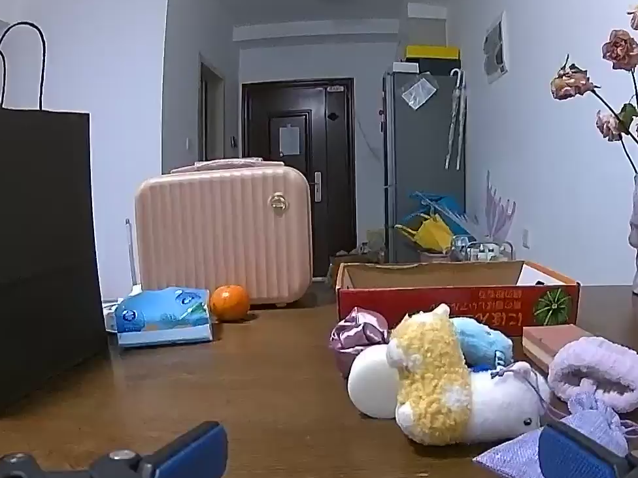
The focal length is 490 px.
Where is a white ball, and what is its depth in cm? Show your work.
Location: (374, 380)
Endpoints: (373, 346), (373, 416)
Apparent span = 416 - 346 = 70 px
True span ≈ 6.1 cm
Distance = focal length * true span / apparent span = 490 * 6.1 / 70 = 42.7 cm
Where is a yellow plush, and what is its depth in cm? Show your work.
Location: (432, 412)
Endpoints: (422, 313), (439, 445)
Apparent span = sqrt((439 - 422)^2 + (445 - 313)^2) = 133 px
True span ≈ 10.1 cm
Distance = focal length * true span / apparent span = 490 * 10.1 / 133 = 37.2 cm
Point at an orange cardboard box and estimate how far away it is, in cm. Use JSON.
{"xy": [504, 294], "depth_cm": 62.1}
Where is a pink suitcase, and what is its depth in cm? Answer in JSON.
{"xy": [214, 223], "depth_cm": 76.5}
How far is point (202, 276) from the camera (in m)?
0.783
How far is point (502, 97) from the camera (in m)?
2.408
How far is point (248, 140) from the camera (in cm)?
477.1
